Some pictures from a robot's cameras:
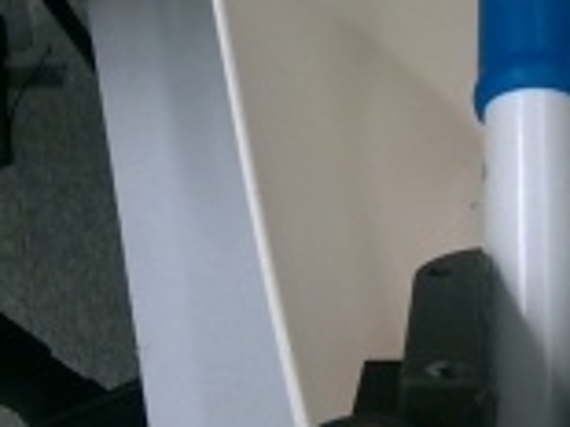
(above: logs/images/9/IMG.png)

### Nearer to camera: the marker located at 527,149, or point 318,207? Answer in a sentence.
It's the marker located at 527,149.

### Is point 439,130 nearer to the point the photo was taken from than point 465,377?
nope

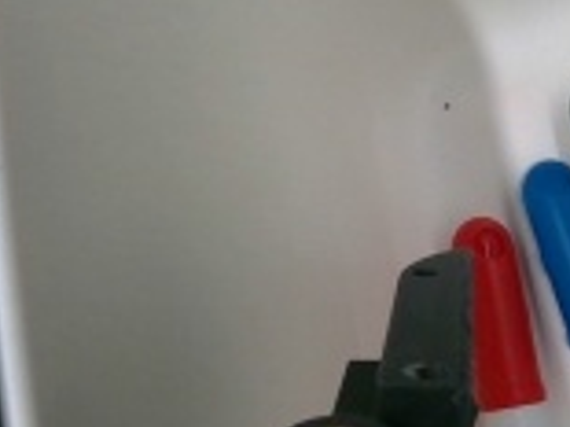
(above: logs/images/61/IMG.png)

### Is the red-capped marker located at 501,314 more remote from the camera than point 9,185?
yep

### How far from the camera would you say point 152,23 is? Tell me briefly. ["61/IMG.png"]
11.1 cm or so.

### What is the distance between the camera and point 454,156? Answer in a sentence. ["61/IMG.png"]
It's 20.4 cm away.

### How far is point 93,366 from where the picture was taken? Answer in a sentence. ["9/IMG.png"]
It's about 116.7 cm away.

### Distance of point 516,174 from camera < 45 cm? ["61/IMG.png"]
yep

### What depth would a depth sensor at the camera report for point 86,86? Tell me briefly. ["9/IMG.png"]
About 138.7 cm from the camera.

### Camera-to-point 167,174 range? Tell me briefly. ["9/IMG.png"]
About 34.7 cm.

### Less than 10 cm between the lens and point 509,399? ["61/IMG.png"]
nope

